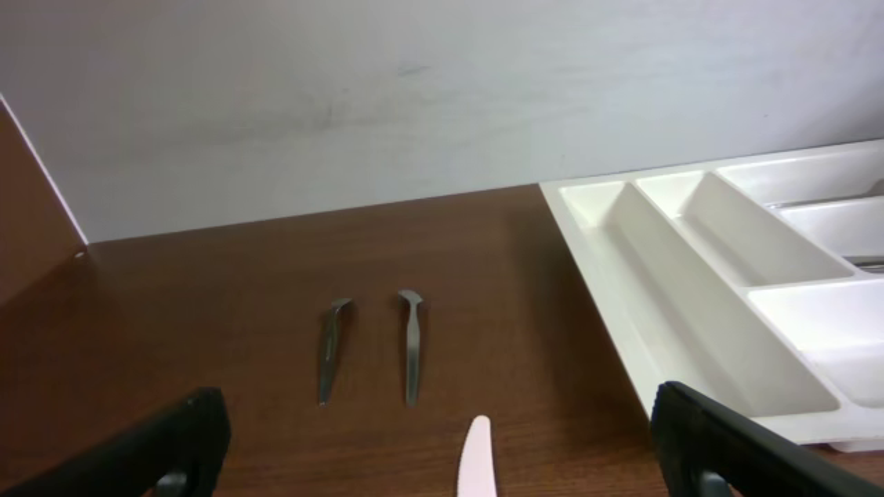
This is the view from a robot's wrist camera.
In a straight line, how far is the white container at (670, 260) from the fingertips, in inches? Around 13.5 in.
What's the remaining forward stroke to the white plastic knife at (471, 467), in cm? Around 11.1 cm.
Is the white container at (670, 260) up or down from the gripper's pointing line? Down.
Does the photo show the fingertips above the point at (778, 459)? Yes.
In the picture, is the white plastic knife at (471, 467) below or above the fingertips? Below.
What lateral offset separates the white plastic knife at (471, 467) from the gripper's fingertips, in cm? Right by 1.7 cm.
